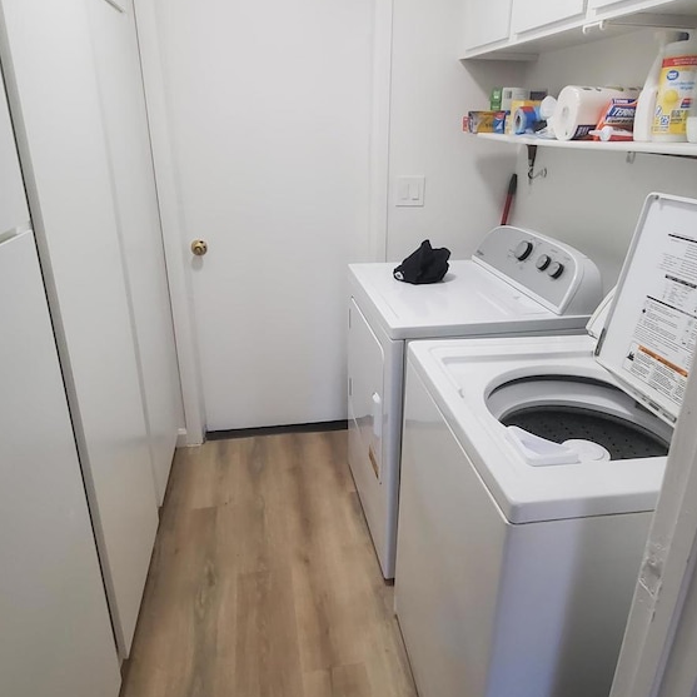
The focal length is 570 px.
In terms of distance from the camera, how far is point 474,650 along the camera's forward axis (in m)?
1.08

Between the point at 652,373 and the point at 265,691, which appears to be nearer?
the point at 652,373

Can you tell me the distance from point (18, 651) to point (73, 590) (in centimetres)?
26

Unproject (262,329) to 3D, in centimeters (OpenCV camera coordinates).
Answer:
(-40, -9, 266)

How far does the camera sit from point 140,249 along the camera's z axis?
6.61 feet

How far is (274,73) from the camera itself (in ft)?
7.45

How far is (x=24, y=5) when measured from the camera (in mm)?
1094

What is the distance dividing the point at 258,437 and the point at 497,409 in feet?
5.61

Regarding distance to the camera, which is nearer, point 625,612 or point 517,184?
point 625,612

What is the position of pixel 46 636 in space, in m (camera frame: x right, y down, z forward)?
(-0.56, 0.54, 1.09)

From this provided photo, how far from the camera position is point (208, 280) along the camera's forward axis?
2527mm

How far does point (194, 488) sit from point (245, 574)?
59 cm

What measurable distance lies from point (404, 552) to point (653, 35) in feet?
5.18

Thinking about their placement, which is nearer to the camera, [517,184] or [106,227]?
[106,227]

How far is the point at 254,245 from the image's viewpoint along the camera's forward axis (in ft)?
8.22

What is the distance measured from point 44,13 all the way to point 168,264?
1296 mm

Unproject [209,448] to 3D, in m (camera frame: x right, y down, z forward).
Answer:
(-0.66, 0.48, 2.75)

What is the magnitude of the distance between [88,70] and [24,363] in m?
0.89

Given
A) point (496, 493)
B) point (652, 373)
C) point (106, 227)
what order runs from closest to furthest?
point (496, 493), point (652, 373), point (106, 227)

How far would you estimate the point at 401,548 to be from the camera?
1.67m

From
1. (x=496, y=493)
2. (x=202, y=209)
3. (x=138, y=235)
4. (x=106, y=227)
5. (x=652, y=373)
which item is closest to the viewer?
(x=496, y=493)

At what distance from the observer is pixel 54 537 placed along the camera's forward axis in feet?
3.74

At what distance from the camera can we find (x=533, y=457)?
999 millimetres
